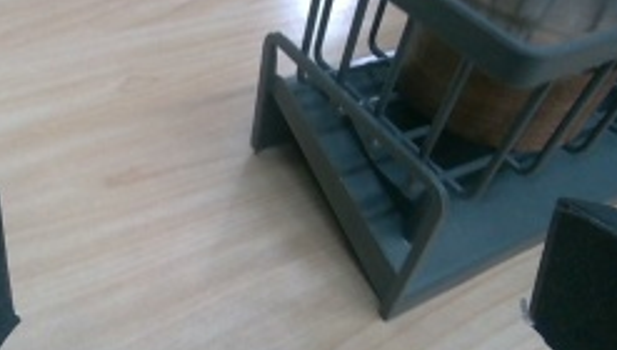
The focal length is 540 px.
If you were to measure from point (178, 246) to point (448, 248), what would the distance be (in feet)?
0.314

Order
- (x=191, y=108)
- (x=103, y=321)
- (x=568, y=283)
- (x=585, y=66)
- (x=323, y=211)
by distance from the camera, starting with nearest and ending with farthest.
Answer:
(x=568, y=283) → (x=585, y=66) → (x=103, y=321) → (x=323, y=211) → (x=191, y=108)

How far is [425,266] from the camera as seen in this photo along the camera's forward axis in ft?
0.629

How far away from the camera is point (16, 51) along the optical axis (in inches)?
10.25

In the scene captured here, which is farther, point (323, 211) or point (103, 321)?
point (323, 211)

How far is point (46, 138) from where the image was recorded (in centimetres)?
22.1

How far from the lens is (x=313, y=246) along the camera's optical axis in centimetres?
20.8

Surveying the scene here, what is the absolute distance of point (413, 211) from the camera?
194 mm

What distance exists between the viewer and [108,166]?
8.53 inches

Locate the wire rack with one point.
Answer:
(390, 208)

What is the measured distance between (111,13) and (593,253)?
0.284 meters

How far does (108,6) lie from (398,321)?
23.9 cm

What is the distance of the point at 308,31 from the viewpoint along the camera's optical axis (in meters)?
0.191

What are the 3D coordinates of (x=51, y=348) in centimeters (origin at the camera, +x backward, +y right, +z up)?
(-15.7, -8.0, -5.4)

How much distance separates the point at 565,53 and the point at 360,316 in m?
0.104

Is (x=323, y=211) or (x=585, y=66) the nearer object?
(x=585, y=66)

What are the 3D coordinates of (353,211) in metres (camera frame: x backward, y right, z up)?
(-0.194, 0.015, -0.013)

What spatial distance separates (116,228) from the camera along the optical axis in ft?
0.639
